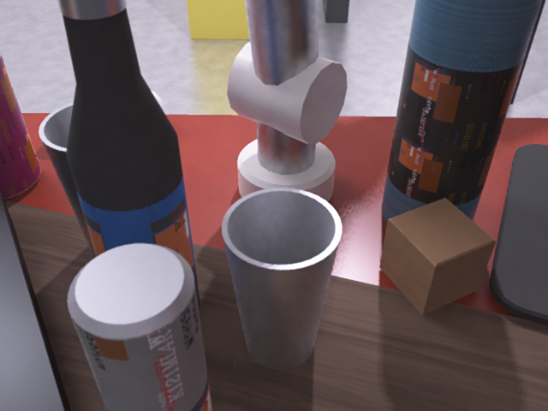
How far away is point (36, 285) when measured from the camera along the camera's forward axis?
1.347 feet

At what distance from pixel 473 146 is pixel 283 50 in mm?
146

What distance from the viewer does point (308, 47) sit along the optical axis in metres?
0.387

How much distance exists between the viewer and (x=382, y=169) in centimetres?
52.0

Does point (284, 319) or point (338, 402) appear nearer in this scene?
point (284, 319)

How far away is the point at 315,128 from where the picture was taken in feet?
1.380

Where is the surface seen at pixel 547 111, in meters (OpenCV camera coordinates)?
(0.957, -0.328, 1.939)

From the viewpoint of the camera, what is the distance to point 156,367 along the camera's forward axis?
0.236 metres

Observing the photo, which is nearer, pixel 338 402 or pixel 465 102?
pixel 338 402

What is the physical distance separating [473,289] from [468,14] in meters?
0.192

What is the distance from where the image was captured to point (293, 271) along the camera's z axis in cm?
28.3

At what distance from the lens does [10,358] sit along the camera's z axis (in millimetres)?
320

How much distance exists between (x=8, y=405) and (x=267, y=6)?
10.96 inches

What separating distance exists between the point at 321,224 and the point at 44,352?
0.176 m

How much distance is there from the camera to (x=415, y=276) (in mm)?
380

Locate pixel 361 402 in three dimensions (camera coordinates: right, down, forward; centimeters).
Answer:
(5.3, 12.0, 33.9)
